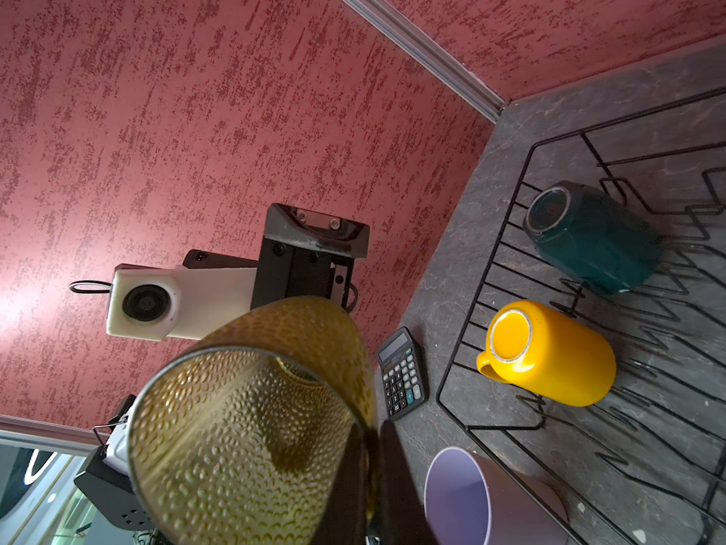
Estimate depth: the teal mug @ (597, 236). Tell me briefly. Roughly 11.0 inches.
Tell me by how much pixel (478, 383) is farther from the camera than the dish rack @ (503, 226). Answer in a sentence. I'd say 3.7 inches.
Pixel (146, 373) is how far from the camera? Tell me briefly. Roughly 27.0 inches from the viewpoint.
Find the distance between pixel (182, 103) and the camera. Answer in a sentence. Its depth is about 22.4 inches.
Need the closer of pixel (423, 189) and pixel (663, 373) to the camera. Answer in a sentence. I'd say pixel (663, 373).
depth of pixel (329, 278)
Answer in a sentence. That's 8.6 inches.
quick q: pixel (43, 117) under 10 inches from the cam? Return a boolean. false
